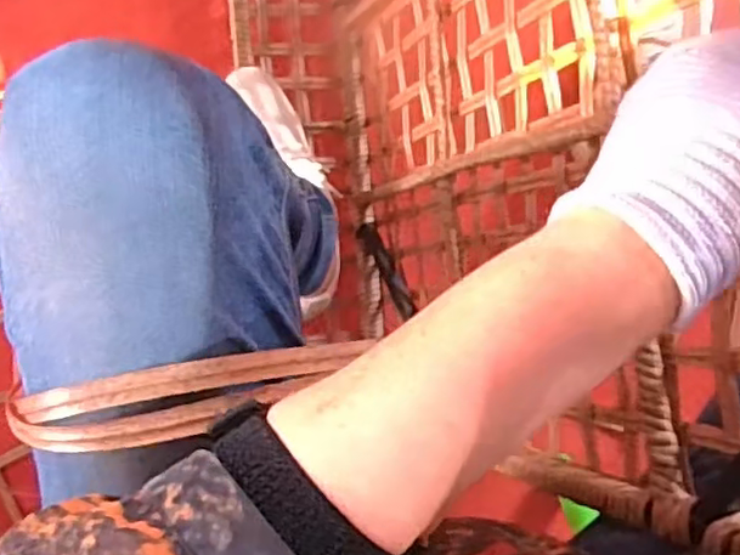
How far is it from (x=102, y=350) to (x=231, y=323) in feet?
0.17

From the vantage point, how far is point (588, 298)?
9.00 inches

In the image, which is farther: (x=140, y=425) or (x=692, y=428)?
(x=692, y=428)

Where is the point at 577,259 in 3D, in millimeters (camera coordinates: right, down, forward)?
(60, -5, 230)

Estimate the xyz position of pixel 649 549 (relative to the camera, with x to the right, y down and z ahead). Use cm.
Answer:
(14.6, 14.5, 42.2)

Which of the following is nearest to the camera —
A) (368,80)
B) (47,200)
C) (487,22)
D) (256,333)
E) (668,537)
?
(47,200)

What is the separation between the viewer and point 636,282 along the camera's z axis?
230mm

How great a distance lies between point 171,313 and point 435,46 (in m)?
0.45

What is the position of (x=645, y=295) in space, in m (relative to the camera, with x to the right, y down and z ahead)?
(0.079, 0.005, 0.233)

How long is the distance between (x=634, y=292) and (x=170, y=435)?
173 mm

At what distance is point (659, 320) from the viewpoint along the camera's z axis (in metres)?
0.24

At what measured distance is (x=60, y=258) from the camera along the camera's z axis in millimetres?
272

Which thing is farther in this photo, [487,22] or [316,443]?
[487,22]

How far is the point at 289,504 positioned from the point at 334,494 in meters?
0.01

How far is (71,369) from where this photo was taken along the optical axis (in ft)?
0.94

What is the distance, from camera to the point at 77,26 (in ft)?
2.58

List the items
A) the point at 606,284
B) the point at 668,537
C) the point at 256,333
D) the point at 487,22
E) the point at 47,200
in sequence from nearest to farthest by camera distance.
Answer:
the point at 606,284
the point at 47,200
the point at 256,333
the point at 668,537
the point at 487,22

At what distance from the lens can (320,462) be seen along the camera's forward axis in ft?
0.74

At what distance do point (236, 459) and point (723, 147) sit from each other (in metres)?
0.17

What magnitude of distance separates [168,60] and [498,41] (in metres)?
0.33

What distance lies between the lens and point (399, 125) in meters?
0.74

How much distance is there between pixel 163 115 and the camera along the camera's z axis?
0.918 ft

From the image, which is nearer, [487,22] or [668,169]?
[668,169]
